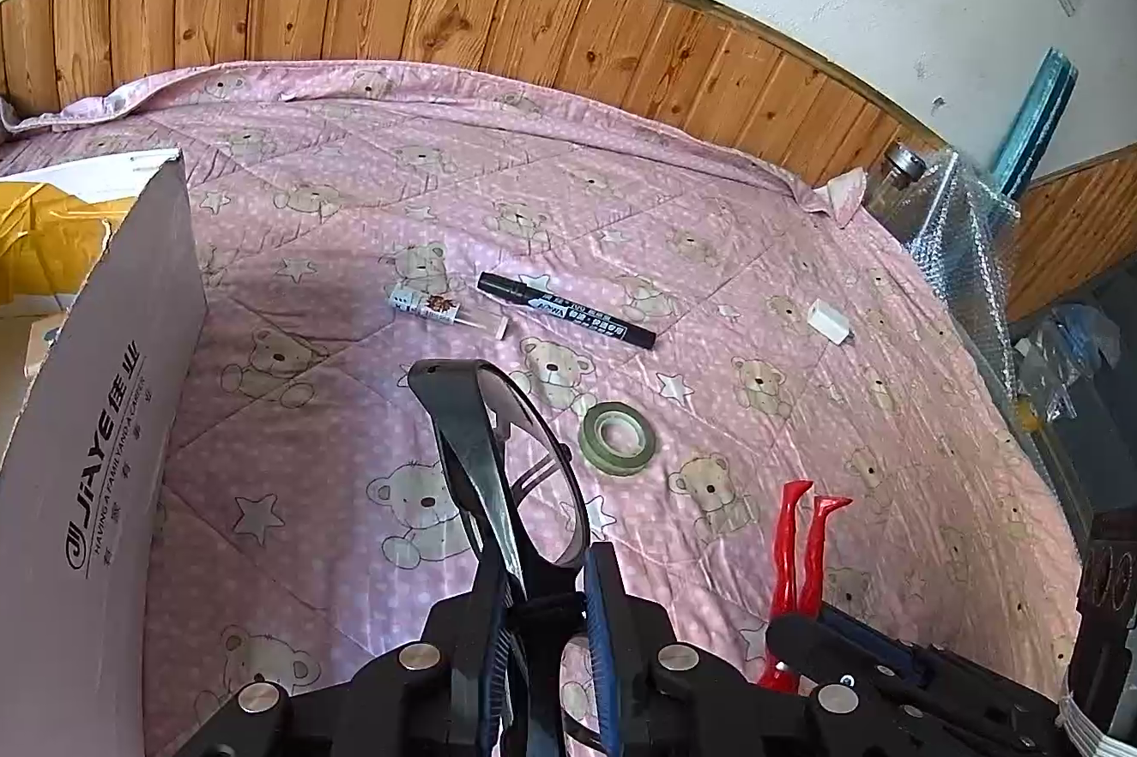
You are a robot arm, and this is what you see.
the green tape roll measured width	4.8 cm
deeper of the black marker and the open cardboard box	the black marker
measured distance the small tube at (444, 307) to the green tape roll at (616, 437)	13.9 cm
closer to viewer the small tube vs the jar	the small tube
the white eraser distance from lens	46.5 cm
